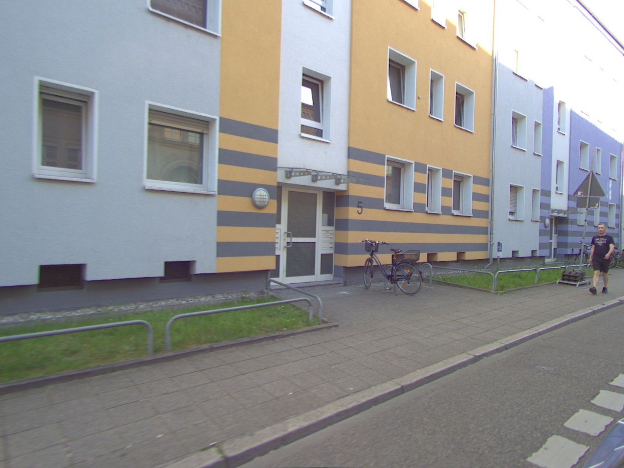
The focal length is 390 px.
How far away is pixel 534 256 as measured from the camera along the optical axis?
1652cm

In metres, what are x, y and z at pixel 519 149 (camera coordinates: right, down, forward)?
(8.16, -3.18, 15.03)

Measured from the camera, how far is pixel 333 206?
966 cm

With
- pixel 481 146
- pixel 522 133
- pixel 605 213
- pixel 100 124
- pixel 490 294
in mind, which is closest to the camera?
pixel 100 124

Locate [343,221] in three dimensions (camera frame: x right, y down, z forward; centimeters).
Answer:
(76, -29, 943)

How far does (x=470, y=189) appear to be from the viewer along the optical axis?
43.0 ft

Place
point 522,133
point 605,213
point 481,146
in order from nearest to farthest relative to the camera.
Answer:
1. point 481,146
2. point 522,133
3. point 605,213

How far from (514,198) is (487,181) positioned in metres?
2.60

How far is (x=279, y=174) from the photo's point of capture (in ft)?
26.3

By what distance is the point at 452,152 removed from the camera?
1215cm

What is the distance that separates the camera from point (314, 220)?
30.1ft

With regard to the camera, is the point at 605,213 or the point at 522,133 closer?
the point at 522,133

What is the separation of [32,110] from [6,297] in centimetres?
246

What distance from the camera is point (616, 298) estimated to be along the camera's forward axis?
29.2ft

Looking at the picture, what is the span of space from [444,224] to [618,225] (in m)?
17.3

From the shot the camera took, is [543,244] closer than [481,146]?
No

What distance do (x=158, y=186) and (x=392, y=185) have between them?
21.3ft

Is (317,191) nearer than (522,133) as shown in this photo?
Yes

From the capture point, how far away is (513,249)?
48.8 feet

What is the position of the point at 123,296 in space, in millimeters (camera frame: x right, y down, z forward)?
(-3026, 960, 6290)

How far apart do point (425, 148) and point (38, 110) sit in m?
9.15

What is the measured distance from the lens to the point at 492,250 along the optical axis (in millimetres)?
13887

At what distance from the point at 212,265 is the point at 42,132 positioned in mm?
3210
